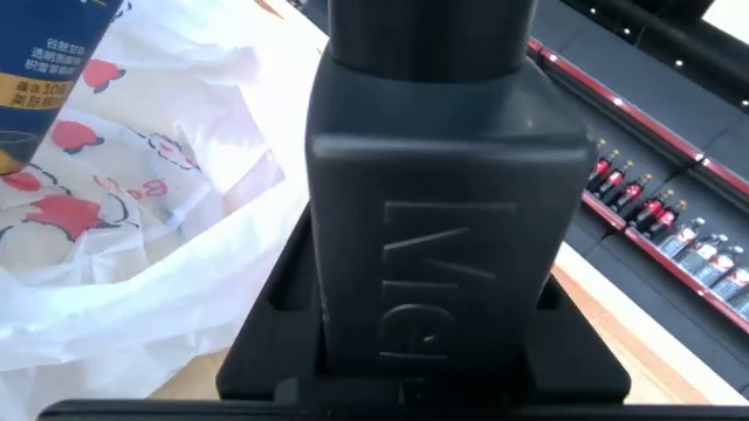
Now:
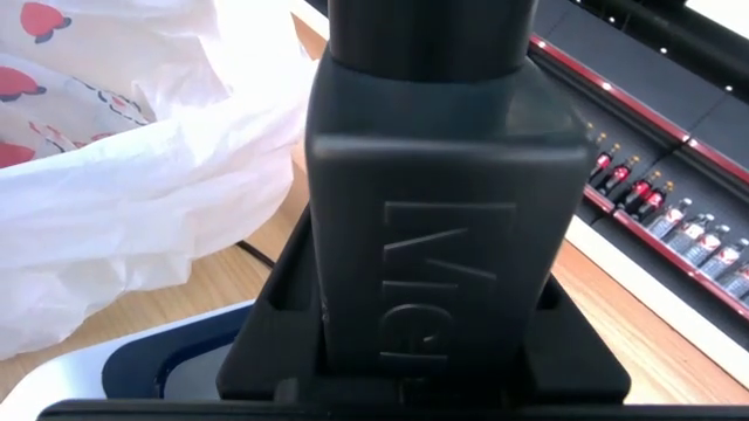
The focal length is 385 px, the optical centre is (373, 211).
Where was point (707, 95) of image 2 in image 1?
[723, 113]
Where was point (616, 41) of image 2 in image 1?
[629, 57]
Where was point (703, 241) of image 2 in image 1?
[716, 261]
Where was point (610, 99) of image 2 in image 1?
[622, 116]
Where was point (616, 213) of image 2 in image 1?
[627, 230]
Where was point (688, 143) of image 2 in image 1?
[702, 162]
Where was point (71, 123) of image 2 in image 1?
[126, 171]
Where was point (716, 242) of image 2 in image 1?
[729, 263]
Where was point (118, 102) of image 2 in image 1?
[165, 147]
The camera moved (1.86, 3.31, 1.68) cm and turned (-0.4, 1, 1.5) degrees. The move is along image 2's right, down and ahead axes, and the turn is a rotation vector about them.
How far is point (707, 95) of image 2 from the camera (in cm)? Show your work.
In image 1: (723, 113)
Lens distortion: small
With the camera's turn undone = (723, 113) rotated by (0.4, -1, -1.5) degrees = (709, 103)
Disparity in y = 103 − 95 = 8 px, too small to triangulate
Depth ≈ 161.7 cm
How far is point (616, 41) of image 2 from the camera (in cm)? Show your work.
In image 1: (629, 57)
Lens distortion: small
With the camera's turn undone = (629, 57) rotated by (0.4, -1, -1.5) degrees = (616, 49)
Disparity in y = 49 − 41 = 8 px, too small to triangulate
Depth ≈ 177.8 cm
